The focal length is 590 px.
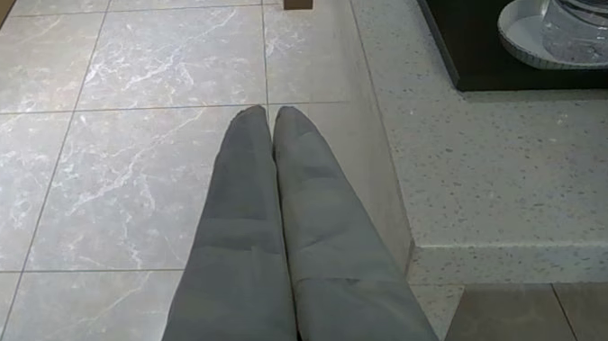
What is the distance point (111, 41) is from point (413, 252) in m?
2.002

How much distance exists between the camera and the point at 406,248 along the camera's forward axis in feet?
1.248

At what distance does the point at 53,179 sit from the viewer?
62.19 inches

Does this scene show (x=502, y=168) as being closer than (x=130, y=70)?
Yes

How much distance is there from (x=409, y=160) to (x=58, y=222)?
1.279m

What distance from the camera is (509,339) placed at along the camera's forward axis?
1.252m

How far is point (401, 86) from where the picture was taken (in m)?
0.477

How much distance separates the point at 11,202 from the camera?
1.503m

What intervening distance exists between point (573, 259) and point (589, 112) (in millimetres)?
134

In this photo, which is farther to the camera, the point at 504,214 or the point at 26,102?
the point at 26,102

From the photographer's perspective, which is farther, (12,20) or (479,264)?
(12,20)

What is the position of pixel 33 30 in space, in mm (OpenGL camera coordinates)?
(-1065, 557, -2178)

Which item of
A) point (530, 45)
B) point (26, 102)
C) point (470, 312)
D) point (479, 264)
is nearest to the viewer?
point (479, 264)

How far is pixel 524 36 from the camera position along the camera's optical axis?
50.2 cm

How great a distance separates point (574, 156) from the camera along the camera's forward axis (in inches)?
16.77

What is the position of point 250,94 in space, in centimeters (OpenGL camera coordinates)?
(-17.5, 24.6, -187.4)

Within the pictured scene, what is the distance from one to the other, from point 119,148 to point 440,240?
4.816 ft

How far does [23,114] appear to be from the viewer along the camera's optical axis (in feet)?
5.881

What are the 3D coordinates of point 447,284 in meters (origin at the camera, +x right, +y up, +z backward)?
(0.088, -0.072, -0.390)

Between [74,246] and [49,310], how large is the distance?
19.2 cm

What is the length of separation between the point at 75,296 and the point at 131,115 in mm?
685

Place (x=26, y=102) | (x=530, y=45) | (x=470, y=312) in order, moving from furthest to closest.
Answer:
1. (x=26, y=102)
2. (x=470, y=312)
3. (x=530, y=45)

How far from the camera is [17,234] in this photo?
4.679 feet
